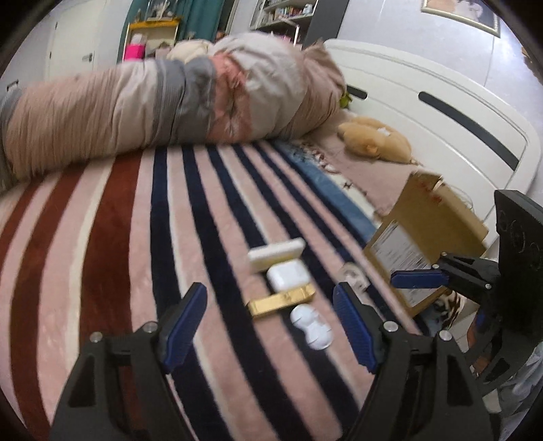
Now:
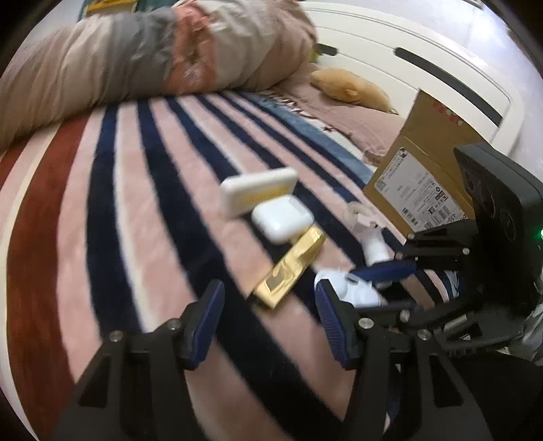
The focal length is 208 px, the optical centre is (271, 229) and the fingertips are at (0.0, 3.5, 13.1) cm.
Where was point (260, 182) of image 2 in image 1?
[275, 252]
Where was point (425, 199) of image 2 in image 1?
[408, 264]
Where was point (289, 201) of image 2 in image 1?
[295, 265]
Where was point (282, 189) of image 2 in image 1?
[291, 256]
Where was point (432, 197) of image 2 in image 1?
[413, 263]
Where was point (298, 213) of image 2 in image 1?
[299, 275]
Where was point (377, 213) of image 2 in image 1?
[368, 272]
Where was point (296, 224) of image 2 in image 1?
[295, 283]
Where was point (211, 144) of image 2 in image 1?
[244, 206]
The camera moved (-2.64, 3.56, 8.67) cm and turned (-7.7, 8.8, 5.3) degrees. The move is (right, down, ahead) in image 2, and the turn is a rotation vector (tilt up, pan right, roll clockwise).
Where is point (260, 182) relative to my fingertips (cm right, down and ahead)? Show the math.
Same point in image 1: (275, 252)
Lens distortion: small
With the camera's turn undone = (275, 252) rotated by (7.7, -8.8, -5.3) degrees = (244, 225)
Shift in y = 225 − 182 = 43 px
Pixels from centre = 225 − 229 = -4 px
Depth = (focal length × move down − pixels from centre × move ahead) / shift = (208 × 3.56 − (-4) × 8.67) / 43 = (740.48 − (-34.68)) / 43 = 775.16 / 43 = 18.0 cm
Right of the camera = (x − centre x) × depth / focal length = (260 − 271) × 18.0 / 208 = -1.0 cm
Down from the camera = (y − centre y) × depth / focal length = (182 − 229) × 18.0 / 208 = -4.1 cm
Offset = (right, down, depth) − fingertips = (-1.0, -4.1, 18.0) − (0.0, 3.5, 13.1) = (-1.0, -7.6, 4.9) cm
Is that point where the fingertips would close? no
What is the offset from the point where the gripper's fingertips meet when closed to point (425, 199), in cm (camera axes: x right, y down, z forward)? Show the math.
Same point in image 1: (408, 264)
Lens distortion: too large to triangulate
Depth by eye ≈ 20.7 cm
Right of the camera ≈ 19.3 cm
Down from the camera ≈ -3.7 cm
Offset = (right, down, depth) − fingertips = (19.3, -3.7, 20.7) − (0.0, 3.5, 13.1) = (19.3, -7.2, 7.6) cm
Is that point where the fingertips would close? no
